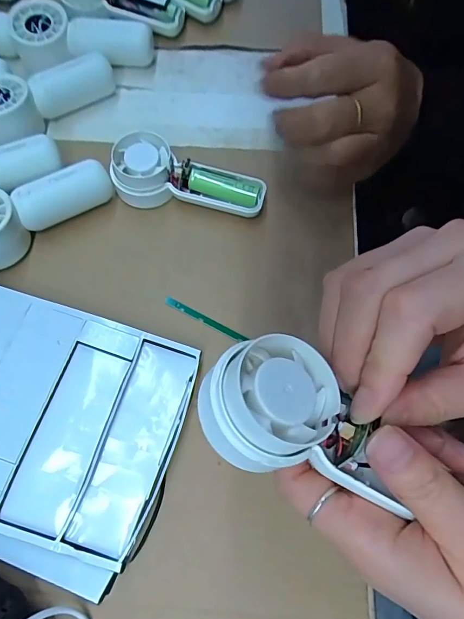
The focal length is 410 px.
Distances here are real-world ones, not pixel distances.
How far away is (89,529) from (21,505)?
0.134ft

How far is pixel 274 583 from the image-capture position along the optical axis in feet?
0.71

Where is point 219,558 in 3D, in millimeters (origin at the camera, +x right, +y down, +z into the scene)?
(-7, 141, 223)

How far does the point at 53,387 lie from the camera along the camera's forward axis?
0.24 m

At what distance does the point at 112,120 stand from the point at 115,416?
0.25 metres

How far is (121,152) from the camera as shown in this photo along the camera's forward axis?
0.990ft

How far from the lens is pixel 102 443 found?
0.24m

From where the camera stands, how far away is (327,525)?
14.8cm

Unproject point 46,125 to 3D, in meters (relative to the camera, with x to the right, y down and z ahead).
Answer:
(-0.151, -0.148, 0.346)

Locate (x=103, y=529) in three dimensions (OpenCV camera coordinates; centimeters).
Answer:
(-7.1, 12.2, 21.7)

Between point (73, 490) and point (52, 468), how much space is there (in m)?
0.02

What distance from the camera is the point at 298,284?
28.6 centimetres

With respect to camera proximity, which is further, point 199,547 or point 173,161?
point 173,161

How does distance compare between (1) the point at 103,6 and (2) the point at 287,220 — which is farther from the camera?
(1) the point at 103,6

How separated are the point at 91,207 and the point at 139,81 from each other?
135mm

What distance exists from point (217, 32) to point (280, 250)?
223 millimetres

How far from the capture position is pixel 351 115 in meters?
0.25

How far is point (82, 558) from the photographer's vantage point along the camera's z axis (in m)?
0.21

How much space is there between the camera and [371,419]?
140 millimetres

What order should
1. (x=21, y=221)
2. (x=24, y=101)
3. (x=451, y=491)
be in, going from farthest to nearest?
(x=24, y=101) → (x=21, y=221) → (x=451, y=491)

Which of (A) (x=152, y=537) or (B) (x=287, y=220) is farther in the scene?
(B) (x=287, y=220)

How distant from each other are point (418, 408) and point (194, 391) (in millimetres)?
143

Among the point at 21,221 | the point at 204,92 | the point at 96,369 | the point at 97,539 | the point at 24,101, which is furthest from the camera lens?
the point at 204,92
